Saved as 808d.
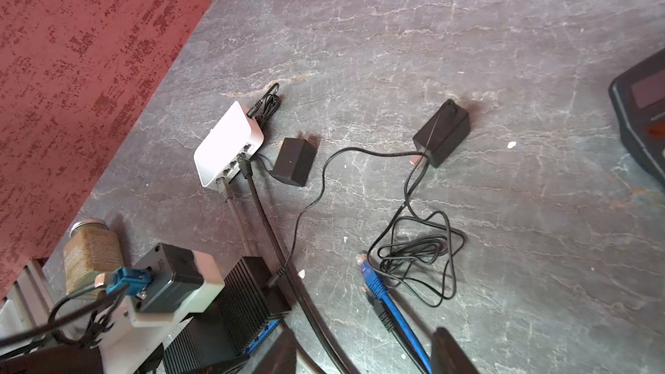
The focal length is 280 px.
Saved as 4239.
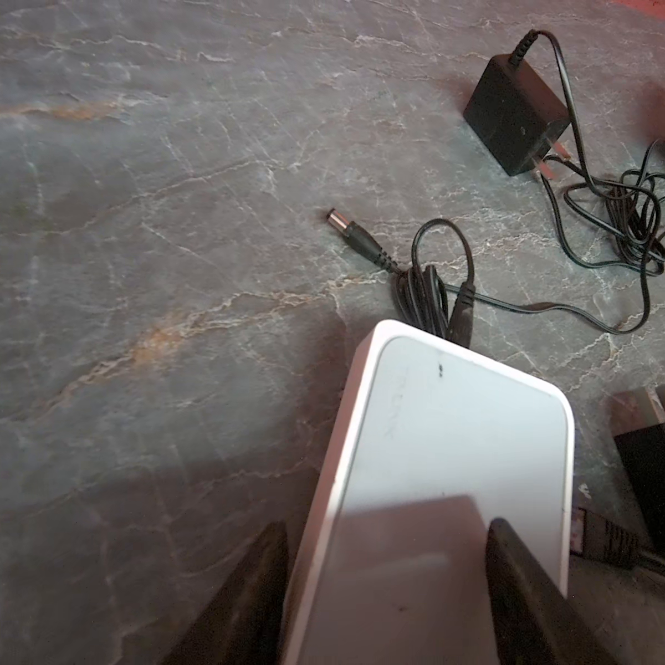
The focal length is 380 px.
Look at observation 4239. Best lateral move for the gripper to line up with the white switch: right.
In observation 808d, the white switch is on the left.
